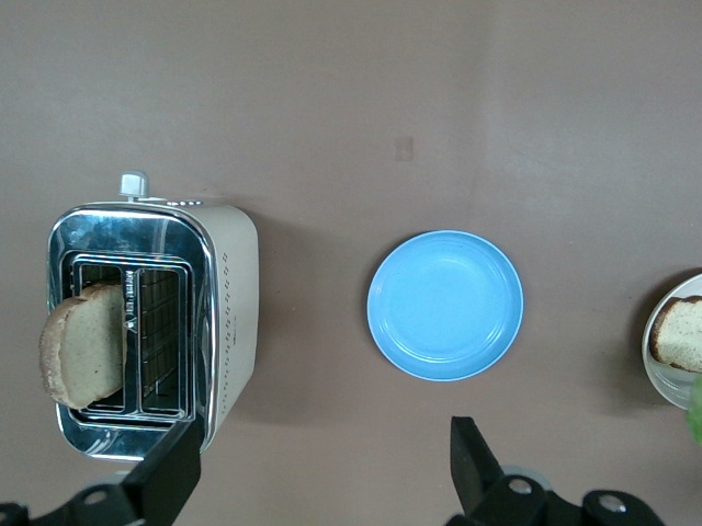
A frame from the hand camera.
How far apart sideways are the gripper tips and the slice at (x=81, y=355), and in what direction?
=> Looks like 22.3 cm to the left.
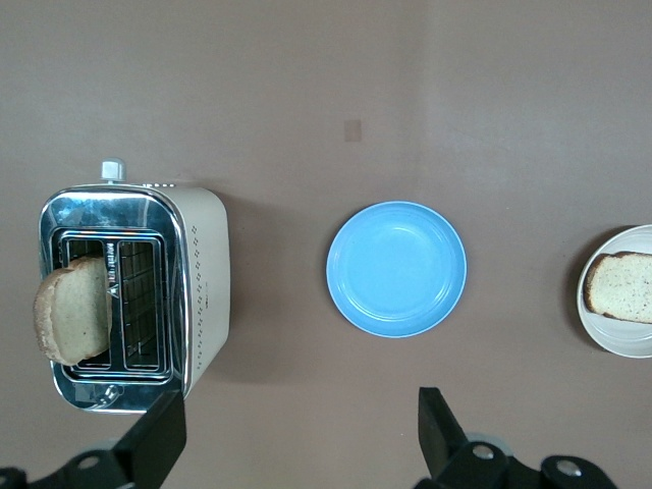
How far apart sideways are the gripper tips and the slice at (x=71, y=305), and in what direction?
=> Looks like 24.3 cm to the left.
